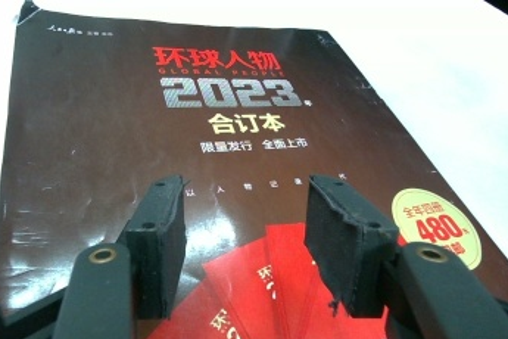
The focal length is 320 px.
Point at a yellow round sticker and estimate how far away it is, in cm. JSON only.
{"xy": [432, 223], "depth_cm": 15.2}
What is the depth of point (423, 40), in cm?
29.0
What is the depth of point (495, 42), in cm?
33.1
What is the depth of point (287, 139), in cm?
16.4
